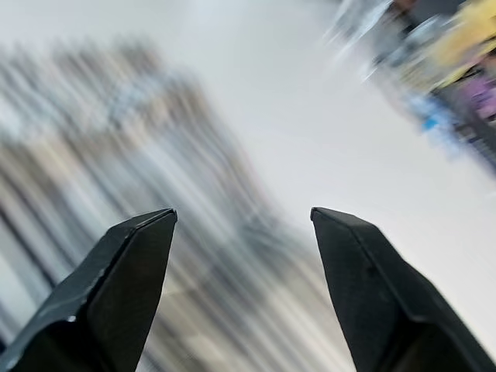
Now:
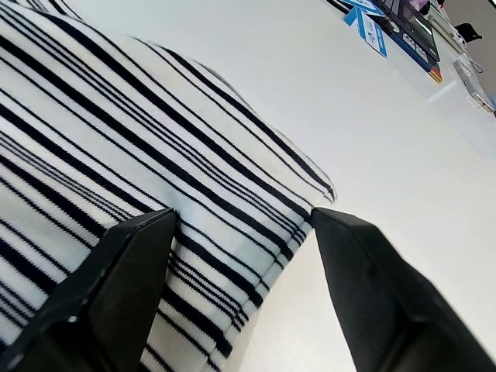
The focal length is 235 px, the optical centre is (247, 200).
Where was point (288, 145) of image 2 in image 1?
moved
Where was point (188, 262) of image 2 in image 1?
moved
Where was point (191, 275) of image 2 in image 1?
moved
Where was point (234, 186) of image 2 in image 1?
moved
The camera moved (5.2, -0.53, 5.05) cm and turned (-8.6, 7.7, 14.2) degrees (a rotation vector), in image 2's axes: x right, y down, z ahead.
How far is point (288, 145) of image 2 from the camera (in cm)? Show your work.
In image 1: it moved, so can't triangulate
Estimated depth ≈ 14.9 cm
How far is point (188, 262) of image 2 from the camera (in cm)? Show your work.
In image 1: it moved, so can't triangulate
Estimated depth ≈ 9.6 cm
